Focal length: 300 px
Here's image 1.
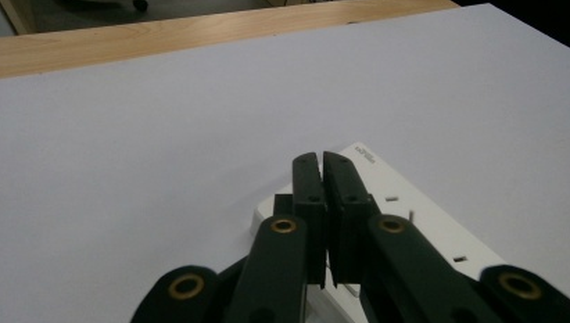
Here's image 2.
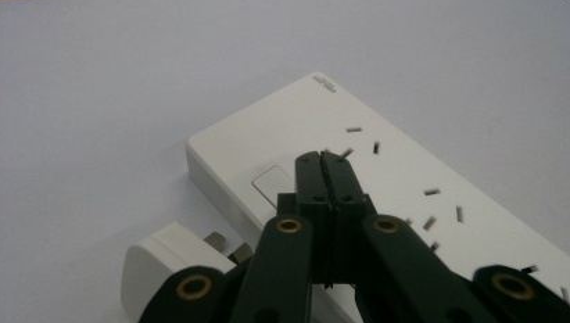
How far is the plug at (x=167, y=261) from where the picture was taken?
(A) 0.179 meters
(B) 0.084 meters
(B) 0.084 meters
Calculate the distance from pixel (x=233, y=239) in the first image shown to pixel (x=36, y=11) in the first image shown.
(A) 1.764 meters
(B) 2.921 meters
(A) 1.764 meters
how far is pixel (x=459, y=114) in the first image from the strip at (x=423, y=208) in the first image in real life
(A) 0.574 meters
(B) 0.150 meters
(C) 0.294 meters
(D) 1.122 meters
(B) 0.150 meters
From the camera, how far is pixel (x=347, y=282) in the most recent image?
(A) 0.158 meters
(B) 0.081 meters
(B) 0.081 meters
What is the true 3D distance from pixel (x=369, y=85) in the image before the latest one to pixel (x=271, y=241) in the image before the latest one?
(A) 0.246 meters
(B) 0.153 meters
(A) 0.246 meters
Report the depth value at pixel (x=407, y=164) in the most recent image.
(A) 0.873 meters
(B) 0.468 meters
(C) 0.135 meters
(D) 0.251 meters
(C) 0.135 meters
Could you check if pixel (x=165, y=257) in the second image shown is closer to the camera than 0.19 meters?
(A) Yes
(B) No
(A) Yes
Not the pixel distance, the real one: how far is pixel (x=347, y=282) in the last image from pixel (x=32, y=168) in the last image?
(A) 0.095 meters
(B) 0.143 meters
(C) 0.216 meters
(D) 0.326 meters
(B) 0.143 meters
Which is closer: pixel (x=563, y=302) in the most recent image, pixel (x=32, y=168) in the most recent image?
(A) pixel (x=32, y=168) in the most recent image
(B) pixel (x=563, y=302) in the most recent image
(B) pixel (x=563, y=302) in the most recent image
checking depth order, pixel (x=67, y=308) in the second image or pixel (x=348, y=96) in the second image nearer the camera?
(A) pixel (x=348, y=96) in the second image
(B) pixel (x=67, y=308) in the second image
(B) pixel (x=67, y=308) in the second image
